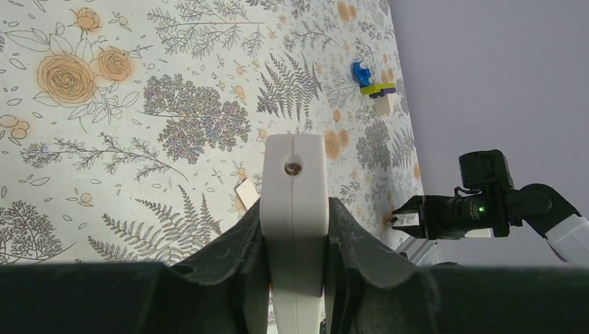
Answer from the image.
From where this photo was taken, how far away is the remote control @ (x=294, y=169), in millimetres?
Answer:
110 millimetres.
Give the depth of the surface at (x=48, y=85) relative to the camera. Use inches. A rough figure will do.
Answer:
10 inches.
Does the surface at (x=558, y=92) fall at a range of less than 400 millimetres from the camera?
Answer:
No.
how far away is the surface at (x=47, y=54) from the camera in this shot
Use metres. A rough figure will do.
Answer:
0.26 metres.
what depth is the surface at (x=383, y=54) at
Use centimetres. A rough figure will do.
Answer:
76 centimetres.
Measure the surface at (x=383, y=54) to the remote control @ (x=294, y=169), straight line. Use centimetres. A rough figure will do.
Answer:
72 centimetres.
